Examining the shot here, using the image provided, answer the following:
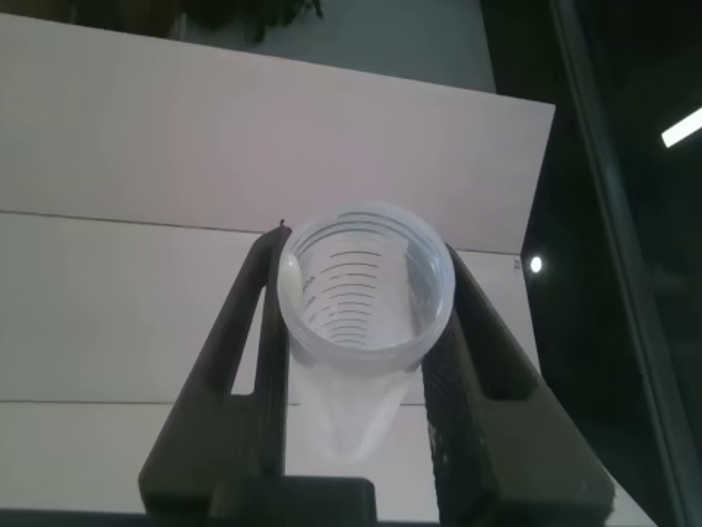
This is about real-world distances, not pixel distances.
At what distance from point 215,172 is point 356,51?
271.7 cm

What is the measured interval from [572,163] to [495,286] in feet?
7.146

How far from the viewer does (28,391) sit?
2.771 feet

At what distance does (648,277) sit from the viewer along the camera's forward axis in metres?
2.802

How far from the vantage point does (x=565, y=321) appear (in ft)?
9.646

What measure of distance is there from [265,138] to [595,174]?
2.506m

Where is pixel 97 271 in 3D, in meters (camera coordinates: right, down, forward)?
(-0.538, 0.017, 0.963)

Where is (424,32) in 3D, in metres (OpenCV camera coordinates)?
(0.550, -1.740, 3.653)

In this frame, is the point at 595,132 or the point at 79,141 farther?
the point at 595,132

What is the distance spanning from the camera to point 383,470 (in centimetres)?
89.1

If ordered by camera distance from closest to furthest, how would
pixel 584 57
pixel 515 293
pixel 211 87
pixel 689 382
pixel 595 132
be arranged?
pixel 211 87 < pixel 515 293 < pixel 689 382 < pixel 595 132 < pixel 584 57

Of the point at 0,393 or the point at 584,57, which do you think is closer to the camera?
the point at 0,393

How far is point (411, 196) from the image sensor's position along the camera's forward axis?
1.202 m

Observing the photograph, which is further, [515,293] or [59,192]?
[515,293]

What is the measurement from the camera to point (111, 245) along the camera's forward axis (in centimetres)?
99.1

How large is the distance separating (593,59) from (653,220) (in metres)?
1.206

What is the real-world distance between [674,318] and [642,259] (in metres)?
0.358

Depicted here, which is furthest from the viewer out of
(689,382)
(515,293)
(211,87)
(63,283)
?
(689,382)

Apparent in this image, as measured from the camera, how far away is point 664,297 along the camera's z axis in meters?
2.841

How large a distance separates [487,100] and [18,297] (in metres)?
1.148

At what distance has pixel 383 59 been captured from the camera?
3.472 m

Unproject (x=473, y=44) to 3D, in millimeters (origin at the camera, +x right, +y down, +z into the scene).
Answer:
(940, -1698, 3784)

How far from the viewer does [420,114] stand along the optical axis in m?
1.161
